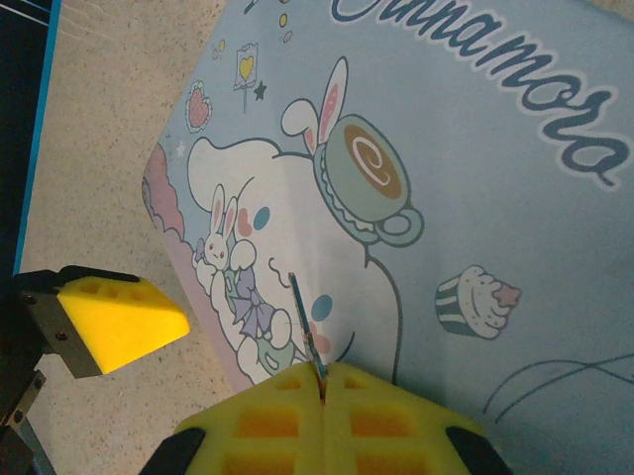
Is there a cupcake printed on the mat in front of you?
Yes, a cupcake is printed on the mat.
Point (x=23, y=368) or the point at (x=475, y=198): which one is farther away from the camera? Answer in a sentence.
Of point (x=23, y=368) and the point at (x=475, y=198), the one with the larger depth is point (x=23, y=368).
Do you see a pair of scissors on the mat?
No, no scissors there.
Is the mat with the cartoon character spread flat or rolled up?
The mat is spread out flat.
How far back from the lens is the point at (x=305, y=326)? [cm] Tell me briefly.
The point at (x=305, y=326) appears at a camera distance of 9.7cm.
